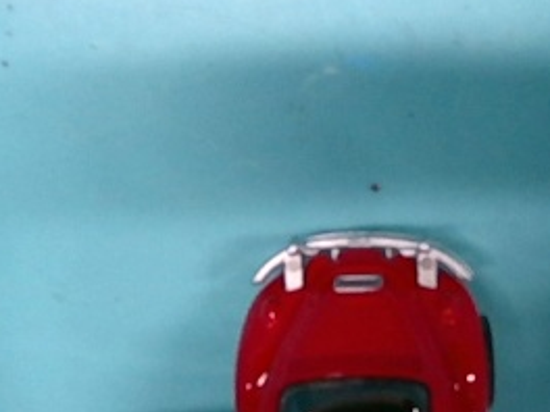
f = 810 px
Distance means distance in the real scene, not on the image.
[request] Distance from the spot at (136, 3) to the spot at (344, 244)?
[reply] 5.9 centimetres
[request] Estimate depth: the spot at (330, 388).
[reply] 13.0 centimetres
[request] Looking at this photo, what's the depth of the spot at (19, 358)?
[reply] 17.3 centimetres
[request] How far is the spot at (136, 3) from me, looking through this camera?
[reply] 15.4 centimetres
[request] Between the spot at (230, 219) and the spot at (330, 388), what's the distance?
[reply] 4.4 centimetres
